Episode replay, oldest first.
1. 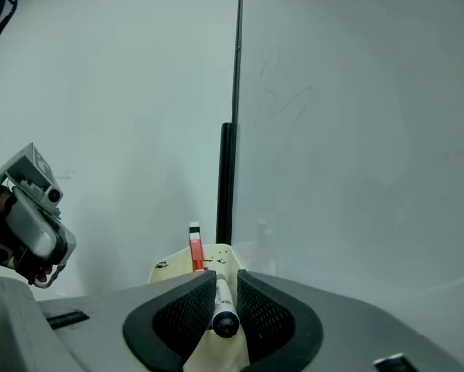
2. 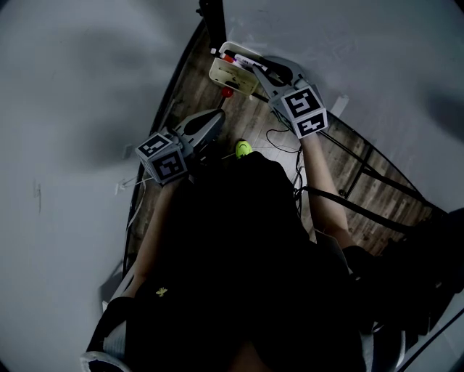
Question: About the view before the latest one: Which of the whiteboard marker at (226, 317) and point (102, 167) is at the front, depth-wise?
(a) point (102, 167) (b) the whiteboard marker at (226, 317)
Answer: (b) the whiteboard marker at (226, 317)

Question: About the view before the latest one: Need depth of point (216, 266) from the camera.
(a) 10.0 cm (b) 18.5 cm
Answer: (b) 18.5 cm

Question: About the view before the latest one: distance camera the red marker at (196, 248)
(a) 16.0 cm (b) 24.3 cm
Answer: (a) 16.0 cm

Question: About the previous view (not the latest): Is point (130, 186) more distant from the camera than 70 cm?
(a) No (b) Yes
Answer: (a) No

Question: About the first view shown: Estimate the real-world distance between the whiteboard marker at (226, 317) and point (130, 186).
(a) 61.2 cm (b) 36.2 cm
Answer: (a) 61.2 cm

